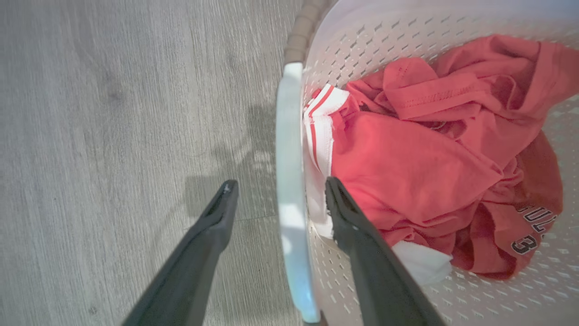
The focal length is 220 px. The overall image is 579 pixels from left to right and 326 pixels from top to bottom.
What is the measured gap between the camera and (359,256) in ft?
0.23

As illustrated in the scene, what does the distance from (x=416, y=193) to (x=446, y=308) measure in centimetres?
9.0

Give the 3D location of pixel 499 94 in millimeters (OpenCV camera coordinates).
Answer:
(175, -51, 177)

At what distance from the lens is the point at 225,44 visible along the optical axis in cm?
25.0

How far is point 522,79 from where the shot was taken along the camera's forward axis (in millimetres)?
169

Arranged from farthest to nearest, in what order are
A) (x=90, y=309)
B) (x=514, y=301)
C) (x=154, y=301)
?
(x=90, y=309)
(x=514, y=301)
(x=154, y=301)

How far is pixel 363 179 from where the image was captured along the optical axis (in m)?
0.19

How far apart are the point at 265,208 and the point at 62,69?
28.9 cm

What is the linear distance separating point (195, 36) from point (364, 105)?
203 mm

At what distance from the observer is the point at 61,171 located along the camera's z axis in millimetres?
245

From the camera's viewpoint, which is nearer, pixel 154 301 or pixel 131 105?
pixel 154 301

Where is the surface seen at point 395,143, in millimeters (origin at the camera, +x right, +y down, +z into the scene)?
(91, -11, 190)

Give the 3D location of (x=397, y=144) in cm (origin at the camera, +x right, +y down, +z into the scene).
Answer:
(9.3, -1.0, 19.0)

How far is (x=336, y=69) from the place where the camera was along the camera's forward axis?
0.19 m

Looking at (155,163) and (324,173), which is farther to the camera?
(155,163)

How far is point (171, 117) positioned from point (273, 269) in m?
0.21

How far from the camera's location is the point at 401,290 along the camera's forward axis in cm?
5.5

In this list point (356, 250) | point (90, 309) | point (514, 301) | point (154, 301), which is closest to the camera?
point (154, 301)

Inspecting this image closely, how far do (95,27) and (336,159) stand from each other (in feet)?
1.03

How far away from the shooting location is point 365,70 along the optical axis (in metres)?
0.20

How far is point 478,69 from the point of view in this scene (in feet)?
0.58

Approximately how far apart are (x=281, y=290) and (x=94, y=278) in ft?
0.71

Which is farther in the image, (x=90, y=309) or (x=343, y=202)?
(x=90, y=309)
